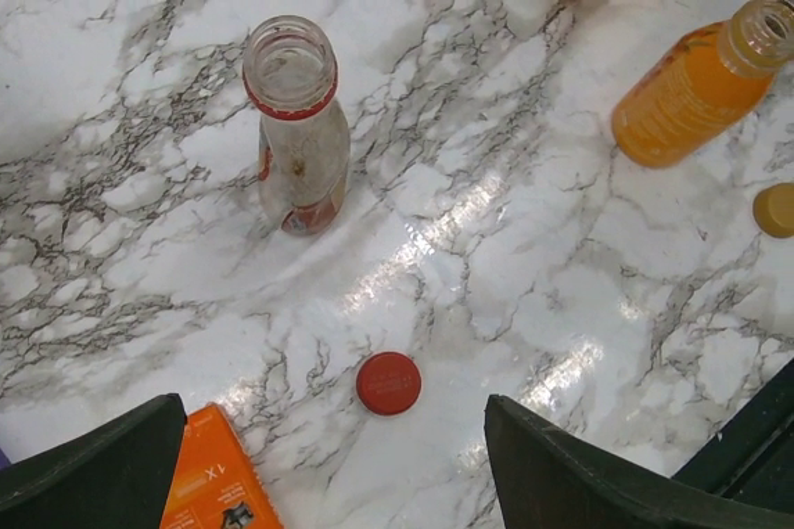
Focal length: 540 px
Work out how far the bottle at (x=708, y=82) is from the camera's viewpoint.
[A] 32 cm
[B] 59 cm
[A]
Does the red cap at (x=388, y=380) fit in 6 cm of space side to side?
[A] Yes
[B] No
[A]
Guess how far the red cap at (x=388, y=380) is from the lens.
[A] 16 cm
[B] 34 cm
[B]
